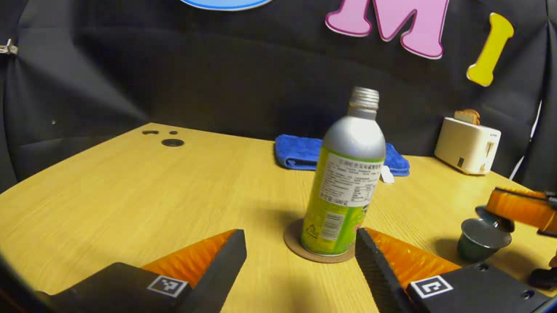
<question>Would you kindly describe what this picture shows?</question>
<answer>A gripper with orange and black fingers faces a silver and green bottle on a table, with a blue cloth, a white toaster and a dark curtain-like backdrop behind it.</answer>
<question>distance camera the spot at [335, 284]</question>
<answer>21.1 cm</answer>
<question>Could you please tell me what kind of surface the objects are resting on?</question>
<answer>They are resting on a light wood-coloured tabletop.</answer>
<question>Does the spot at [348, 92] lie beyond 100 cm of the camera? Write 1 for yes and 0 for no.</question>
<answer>0</answer>
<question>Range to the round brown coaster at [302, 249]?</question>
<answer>26.3 cm</answer>
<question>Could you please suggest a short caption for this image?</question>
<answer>Gripper facing a bottle on a table</answer>
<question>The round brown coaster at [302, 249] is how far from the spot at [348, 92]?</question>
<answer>43.4 cm</answer>
